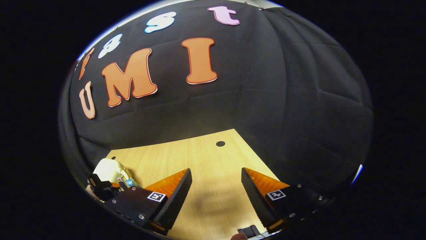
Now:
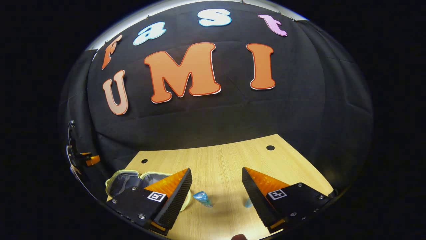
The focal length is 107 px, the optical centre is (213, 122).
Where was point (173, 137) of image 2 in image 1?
[130, 136]
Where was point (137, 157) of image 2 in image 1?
[108, 155]
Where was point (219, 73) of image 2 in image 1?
[155, 74]
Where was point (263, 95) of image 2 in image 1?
[204, 89]
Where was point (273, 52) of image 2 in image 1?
[214, 43]
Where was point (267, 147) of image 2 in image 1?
[217, 143]
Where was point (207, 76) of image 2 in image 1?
[145, 78]
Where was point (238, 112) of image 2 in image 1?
[179, 109]
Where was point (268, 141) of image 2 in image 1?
[221, 136]
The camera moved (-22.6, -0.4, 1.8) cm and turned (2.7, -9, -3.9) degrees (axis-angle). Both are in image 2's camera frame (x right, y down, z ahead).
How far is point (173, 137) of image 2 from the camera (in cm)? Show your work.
Match in image 1: (130, 136)
Lens distortion: too large to triangulate
Estimated depth ≈ 62.1 cm
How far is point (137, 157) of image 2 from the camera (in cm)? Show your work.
Match in image 1: (108, 155)
Lens distortion: too large to triangulate
Estimated depth ≈ 61.3 cm
